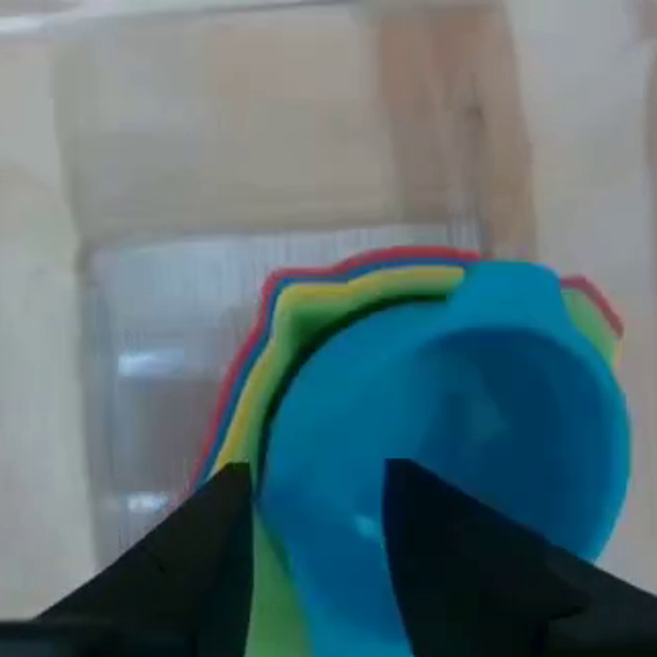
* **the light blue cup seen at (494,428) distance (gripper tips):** 3.4 cm.
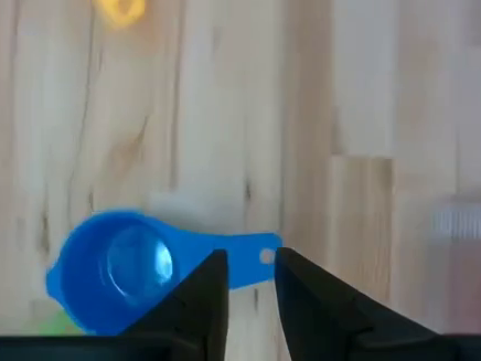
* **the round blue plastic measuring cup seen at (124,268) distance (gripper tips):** 16.6 cm.
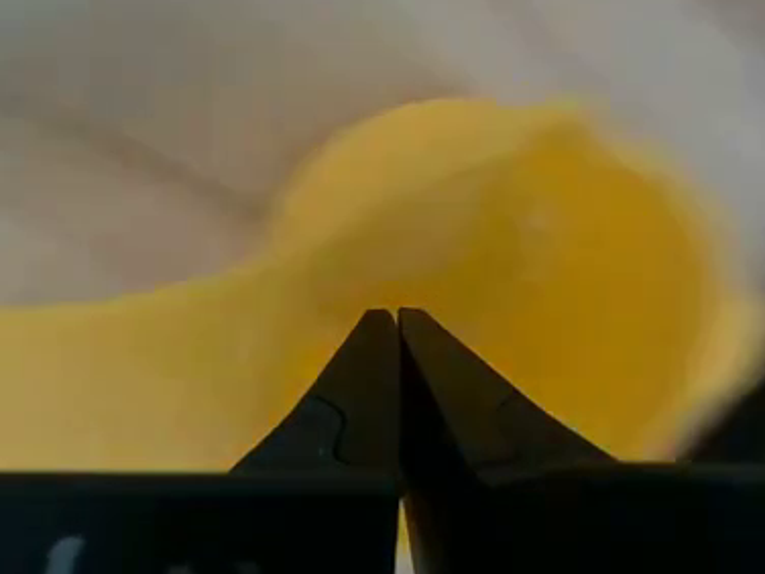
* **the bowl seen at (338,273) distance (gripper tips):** 4.2 cm.
